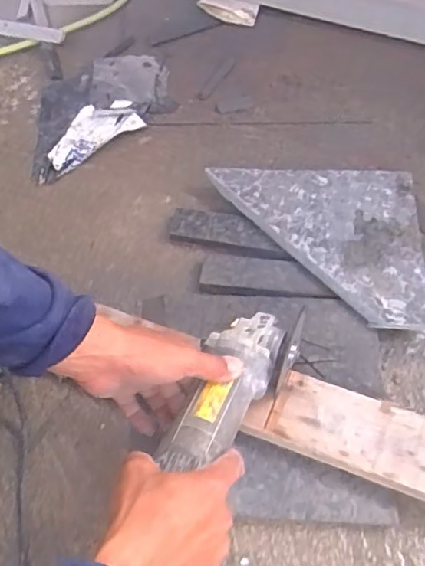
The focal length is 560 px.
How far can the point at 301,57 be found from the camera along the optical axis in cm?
95.3

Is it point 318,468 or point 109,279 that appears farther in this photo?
point 109,279

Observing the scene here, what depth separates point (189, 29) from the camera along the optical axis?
1004 millimetres

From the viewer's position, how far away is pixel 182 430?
481mm

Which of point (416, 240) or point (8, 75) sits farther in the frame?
point (8, 75)

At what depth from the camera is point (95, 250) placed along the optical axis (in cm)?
74.6

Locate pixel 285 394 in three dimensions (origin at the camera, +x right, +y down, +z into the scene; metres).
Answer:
(0.077, 0.121, 0.598)

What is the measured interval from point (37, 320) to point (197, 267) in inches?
13.98

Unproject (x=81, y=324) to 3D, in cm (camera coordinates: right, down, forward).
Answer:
(-10.3, 3.4, 43.3)

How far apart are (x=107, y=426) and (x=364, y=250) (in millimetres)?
377

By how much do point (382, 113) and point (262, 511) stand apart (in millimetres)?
611

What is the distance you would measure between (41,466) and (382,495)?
0.364 m

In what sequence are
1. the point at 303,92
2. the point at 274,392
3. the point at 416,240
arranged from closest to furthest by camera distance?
1. the point at 274,392
2. the point at 416,240
3. the point at 303,92

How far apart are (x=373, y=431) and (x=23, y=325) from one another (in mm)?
370

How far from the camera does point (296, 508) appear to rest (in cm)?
56.3

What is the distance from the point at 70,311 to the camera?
42.5 centimetres

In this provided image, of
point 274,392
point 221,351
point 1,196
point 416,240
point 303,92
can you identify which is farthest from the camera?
point 303,92

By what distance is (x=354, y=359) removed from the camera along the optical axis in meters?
0.653

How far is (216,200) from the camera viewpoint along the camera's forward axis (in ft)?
2.614

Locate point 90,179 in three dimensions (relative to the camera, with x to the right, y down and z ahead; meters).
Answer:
(-0.179, -0.147, 0.823)

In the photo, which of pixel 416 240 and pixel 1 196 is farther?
pixel 1 196

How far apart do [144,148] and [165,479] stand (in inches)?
22.72

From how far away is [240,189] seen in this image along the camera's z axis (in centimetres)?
76.5
